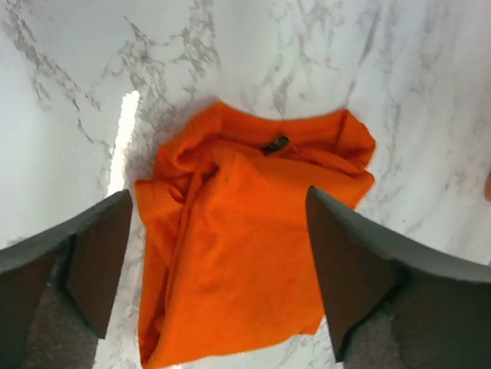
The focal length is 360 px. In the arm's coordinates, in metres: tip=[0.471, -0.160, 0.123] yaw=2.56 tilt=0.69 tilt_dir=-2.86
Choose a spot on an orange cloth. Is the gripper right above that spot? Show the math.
Orange cloth: at (230, 286)
Going straight down, the gripper lands at: (145, 132)
Offset right in the image ≈ 0.045 m
Offset up in the image ≈ -0.121 m
Image right, in the arm's axes = (cos(yaw), sin(yaw)) = (cos(2.56), sin(2.56)) = (-0.836, 0.549)
Image up, in the arm's axes = (-sin(yaw), cos(yaw)) = (-0.549, -0.836)
Move = offset right × image right + offset up × image up = 0.045 × (-0.836, 0.549) + (-0.121) × (-0.549, -0.836) = (0.029, 0.126) m
New position = tip + move = (0.471, -0.160) + (0.029, 0.126) = (0.500, -0.034) m
Length of the move = √(0.029² + 0.126²) = 0.129 m
Lined up (within 0.02 m)? 0.129 ≥ 0.02, so no
